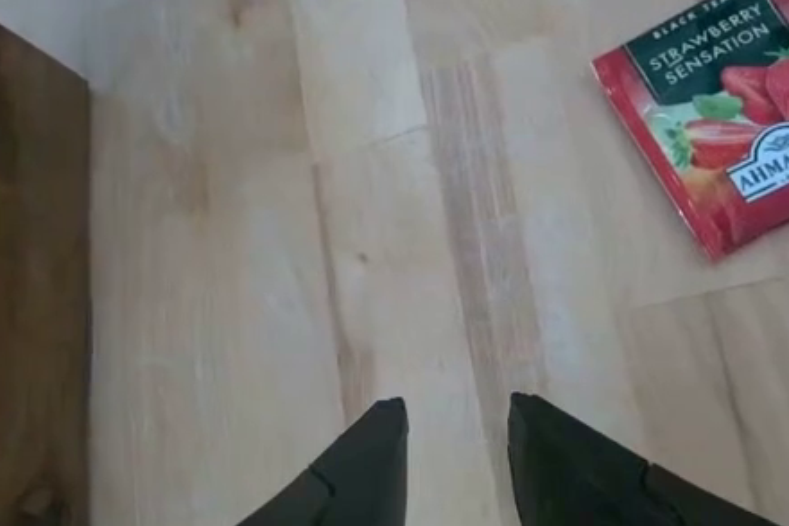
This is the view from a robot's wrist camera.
the red strawberry sachet at (x=761, y=97) L/R of the jaws:
right
the red strawberry sachet at (x=761, y=97) forward offset from the gripper tips along the gripper's axis:
3.3 inches
Image-frame vertical shift to point the gripper at the red strawberry sachet at (x=761, y=97):
up
